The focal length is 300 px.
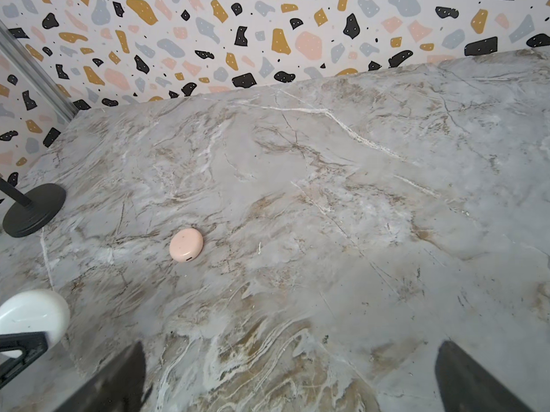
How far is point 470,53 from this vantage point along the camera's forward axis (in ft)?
1.81

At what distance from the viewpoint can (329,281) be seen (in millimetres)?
368

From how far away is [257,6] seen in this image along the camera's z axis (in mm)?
572

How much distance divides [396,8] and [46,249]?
2.473ft

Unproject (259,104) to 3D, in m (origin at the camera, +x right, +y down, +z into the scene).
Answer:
(-0.033, -0.207, 0.633)

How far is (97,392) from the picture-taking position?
7.7 cm

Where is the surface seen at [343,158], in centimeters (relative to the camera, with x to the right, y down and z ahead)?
(11.4, -7.5, 47.8)

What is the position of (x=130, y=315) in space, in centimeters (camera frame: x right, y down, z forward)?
(-19.4, 13.8, 42.1)

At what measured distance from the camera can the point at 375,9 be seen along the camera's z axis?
1.744 ft

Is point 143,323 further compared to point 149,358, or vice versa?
point 143,323

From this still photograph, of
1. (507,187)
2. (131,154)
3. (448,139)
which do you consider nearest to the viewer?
(507,187)

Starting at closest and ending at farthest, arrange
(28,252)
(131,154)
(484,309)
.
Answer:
(484,309) < (28,252) < (131,154)

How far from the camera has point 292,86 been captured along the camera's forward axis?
63.9 centimetres

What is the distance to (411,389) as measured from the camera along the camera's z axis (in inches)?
11.23

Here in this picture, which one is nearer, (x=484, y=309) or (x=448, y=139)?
(x=484, y=309)

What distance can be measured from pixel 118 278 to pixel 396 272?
0.39 metres

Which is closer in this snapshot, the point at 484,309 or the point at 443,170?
the point at 484,309

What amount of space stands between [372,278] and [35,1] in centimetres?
85.7

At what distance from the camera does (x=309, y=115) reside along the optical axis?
56.4 cm

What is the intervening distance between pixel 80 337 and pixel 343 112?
1.722 feet

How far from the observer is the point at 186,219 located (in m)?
0.49

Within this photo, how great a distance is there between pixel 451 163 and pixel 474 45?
29.7cm

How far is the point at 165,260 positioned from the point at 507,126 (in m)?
0.55
